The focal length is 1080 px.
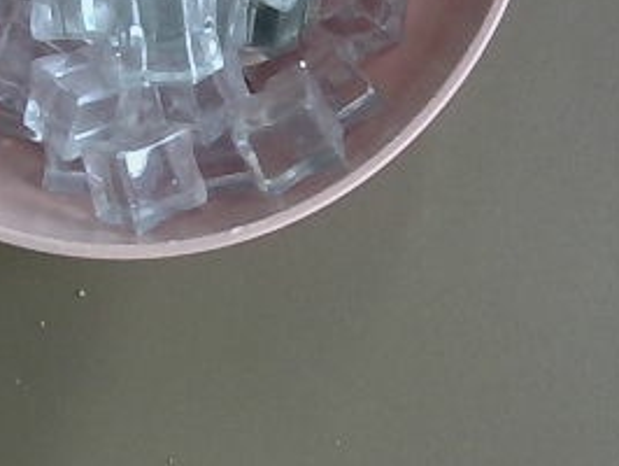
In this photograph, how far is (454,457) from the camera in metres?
0.359

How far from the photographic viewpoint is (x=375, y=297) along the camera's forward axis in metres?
0.356

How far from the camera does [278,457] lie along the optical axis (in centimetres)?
35.6

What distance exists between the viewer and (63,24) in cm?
26.7

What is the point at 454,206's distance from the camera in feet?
1.168

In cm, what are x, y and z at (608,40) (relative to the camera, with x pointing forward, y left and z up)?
(35.7, -9.7, 6.2)

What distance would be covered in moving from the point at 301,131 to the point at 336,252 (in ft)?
0.285

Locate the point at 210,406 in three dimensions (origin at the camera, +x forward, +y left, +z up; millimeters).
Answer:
(354, 33, -57)

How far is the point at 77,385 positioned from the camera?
351mm

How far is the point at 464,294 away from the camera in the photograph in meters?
0.357

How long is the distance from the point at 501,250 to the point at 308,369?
7.4 cm

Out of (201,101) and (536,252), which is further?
(536,252)

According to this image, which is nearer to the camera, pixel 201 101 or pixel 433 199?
pixel 201 101

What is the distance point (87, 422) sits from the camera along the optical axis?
0.352m

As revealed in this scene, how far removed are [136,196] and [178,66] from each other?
0.115 ft

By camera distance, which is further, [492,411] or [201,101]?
[492,411]

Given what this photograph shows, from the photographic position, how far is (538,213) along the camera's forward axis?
35.7cm

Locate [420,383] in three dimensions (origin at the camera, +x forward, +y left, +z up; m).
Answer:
(0.357, -0.036, -0.049)

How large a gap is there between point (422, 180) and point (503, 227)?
0.100 feet

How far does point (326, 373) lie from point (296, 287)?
1.18 inches

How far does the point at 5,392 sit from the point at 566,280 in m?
0.187
